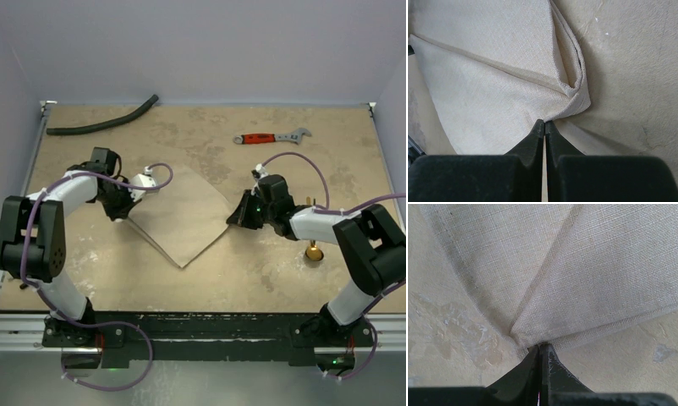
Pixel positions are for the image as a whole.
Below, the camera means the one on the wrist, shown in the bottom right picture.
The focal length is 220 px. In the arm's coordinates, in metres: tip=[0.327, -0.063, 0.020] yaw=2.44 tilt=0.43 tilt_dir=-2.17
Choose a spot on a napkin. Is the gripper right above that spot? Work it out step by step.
Napkin: pixel (600, 260)
Going straight down, the gripper lands at: (544, 341)
Offset right in the image: about 0.033 m
Offset up in the image: about 0.060 m
Image right, in the arm's axes = (cos(yaw), sin(yaw)) = (cos(2.44), sin(2.44)) = (-0.764, 0.645)
Image up, in the arm's axes = (-sin(yaw), cos(yaw)) = (-0.645, -0.764)
Move = offset right * image right + offset up * image up = 0.033 * (-0.764, 0.645) + 0.060 * (-0.645, -0.764) = (-0.064, -0.025) m
New position = tip + move = (0.327, -0.063) + (-0.064, -0.025) = (0.263, -0.088) m
Distance to move = sqrt((-0.064)^2 + (-0.025)^2) = 0.069 m
Lined up (within 0.02 m)? 0.069 >= 0.02, so no
